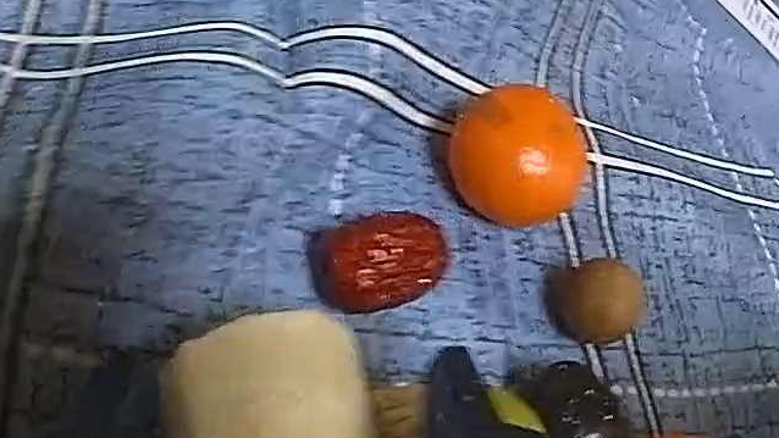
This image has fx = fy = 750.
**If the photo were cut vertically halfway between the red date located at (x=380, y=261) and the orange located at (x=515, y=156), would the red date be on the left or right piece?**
left

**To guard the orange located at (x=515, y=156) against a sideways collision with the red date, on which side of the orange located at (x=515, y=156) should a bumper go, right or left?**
left

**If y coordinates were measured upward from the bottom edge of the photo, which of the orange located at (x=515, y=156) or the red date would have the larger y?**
the orange

